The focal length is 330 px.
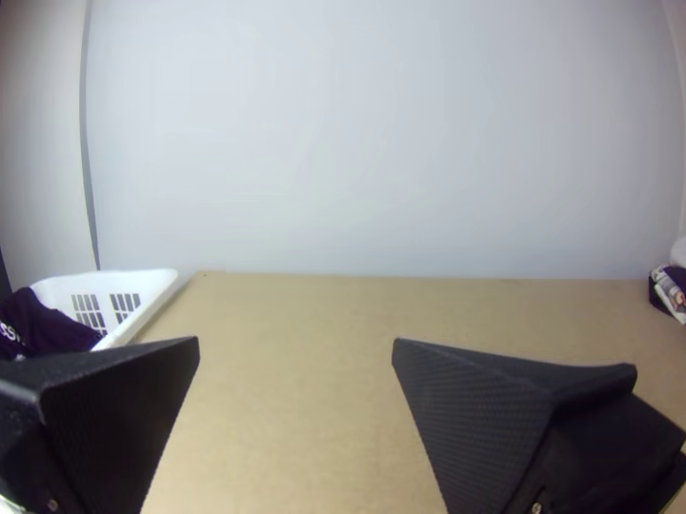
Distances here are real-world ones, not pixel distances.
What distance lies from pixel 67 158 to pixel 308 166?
0.661 metres

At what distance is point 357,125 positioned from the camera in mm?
605

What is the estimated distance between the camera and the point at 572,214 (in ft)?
2.144

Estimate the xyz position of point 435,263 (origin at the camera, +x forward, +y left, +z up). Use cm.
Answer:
(69.1, -20.1, -1.3)

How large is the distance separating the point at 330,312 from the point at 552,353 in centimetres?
31.7

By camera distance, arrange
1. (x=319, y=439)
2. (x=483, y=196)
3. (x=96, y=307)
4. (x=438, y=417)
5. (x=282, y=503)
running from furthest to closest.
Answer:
(x=483, y=196), (x=96, y=307), (x=319, y=439), (x=282, y=503), (x=438, y=417)

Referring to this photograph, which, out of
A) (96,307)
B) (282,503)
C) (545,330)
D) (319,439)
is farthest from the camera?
(96,307)

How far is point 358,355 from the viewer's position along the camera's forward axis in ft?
1.186

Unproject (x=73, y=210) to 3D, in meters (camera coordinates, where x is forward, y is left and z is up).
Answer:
(0.666, 0.722, 0.133)

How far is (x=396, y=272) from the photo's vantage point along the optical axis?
2.299 feet

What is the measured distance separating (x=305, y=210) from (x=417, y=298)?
296 mm

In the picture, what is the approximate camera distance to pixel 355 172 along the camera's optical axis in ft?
2.088

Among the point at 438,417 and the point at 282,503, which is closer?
the point at 438,417

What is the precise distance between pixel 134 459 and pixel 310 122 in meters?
0.632

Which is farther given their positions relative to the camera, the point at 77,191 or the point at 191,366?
the point at 77,191

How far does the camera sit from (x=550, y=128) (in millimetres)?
594

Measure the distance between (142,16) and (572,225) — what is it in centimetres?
114.2

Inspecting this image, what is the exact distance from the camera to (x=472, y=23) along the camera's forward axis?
527 mm

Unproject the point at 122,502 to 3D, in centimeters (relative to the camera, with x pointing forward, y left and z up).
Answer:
(4.7, 4.8, -5.8)

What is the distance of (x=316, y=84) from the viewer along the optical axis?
578mm

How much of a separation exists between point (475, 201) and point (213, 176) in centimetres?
55.4

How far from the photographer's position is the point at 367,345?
1.255 feet

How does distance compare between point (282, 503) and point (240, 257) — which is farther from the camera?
point (240, 257)
